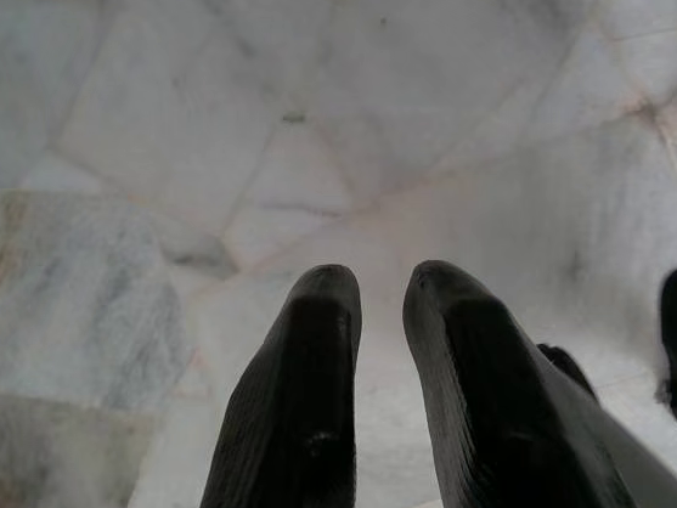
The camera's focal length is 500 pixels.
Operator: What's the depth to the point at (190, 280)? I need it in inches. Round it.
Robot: About 29 in
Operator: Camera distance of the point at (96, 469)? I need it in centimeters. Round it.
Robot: About 79 cm
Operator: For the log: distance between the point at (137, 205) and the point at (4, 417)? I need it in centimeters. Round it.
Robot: About 43 cm
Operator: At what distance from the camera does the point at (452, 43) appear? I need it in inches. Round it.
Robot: About 26 in
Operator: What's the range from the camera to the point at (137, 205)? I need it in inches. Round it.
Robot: About 30 in
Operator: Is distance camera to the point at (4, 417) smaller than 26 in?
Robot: No
